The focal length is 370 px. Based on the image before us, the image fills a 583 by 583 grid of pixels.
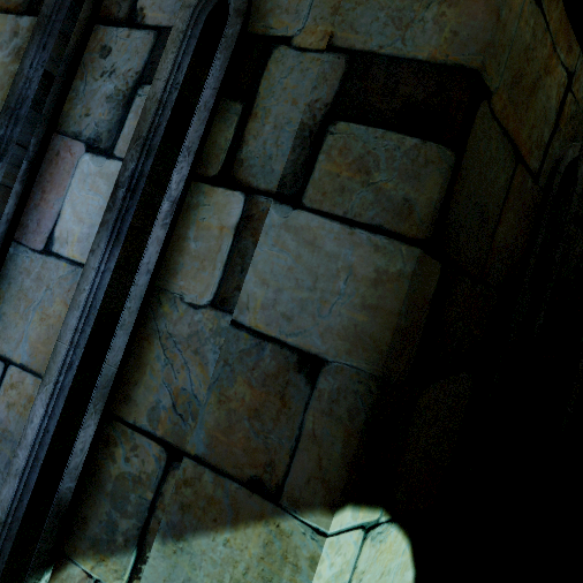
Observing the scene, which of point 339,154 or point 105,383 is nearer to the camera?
point 339,154

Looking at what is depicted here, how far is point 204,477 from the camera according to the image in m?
1.57

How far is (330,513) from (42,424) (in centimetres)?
141

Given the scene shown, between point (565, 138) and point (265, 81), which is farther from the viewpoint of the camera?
point (565, 138)

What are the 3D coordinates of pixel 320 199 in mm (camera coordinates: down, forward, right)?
(-392, 1565, 128)

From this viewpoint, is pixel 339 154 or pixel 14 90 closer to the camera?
pixel 339 154

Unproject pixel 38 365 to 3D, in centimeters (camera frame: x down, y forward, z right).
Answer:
(37, 192, -126)

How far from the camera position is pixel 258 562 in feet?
4.83

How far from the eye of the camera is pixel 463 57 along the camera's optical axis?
146 cm

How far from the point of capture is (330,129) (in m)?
1.59

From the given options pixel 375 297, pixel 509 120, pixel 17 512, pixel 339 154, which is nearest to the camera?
pixel 375 297

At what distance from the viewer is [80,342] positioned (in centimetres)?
185

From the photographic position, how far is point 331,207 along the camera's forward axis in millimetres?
1548

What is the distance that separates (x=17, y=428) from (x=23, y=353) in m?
0.36

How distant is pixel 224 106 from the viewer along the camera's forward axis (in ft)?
5.80

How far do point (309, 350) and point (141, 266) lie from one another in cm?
88

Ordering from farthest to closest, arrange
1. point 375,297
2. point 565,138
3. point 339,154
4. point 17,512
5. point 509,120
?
point 565,138 → point 17,512 → point 509,120 → point 339,154 → point 375,297

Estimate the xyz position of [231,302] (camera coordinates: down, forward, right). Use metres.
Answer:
(0.05, 1.63, -0.26)

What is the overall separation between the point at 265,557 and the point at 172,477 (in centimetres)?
50

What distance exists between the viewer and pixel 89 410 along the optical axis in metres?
1.73

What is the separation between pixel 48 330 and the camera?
1927mm

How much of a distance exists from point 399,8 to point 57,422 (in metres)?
2.47

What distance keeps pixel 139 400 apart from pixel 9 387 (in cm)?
79
